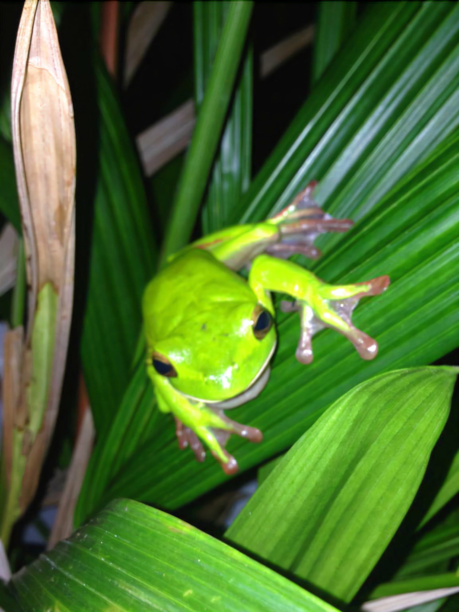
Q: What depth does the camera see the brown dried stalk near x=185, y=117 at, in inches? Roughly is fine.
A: About 8 inches from the camera.
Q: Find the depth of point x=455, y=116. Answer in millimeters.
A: Looks like 132 millimeters.
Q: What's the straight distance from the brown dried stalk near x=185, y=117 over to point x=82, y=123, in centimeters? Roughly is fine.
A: Around 4 centimeters, point to point.
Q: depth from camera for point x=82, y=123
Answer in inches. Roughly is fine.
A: I'd say 6 inches.
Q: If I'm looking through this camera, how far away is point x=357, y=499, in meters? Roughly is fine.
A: I'd say 0.10 meters.
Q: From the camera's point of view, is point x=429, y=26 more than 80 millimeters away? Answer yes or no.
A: Yes
